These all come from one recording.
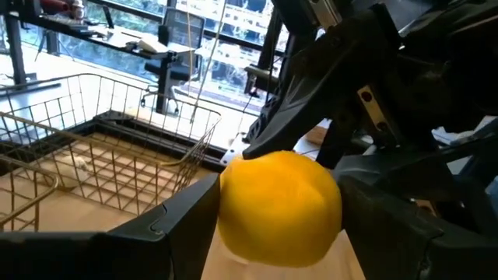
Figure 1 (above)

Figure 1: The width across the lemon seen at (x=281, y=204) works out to 0.046 m.
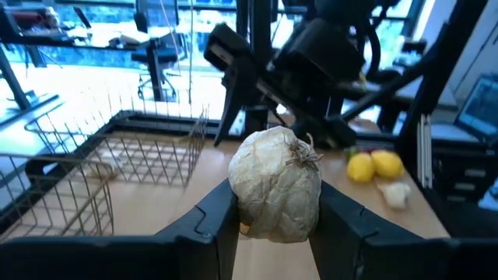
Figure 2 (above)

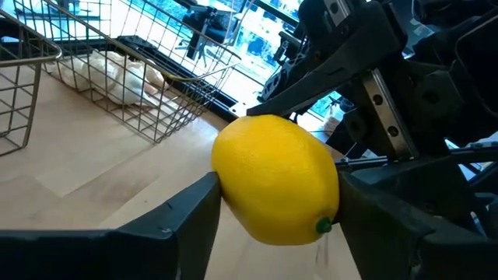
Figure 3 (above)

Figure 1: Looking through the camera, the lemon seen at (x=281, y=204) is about 0.089 m away.
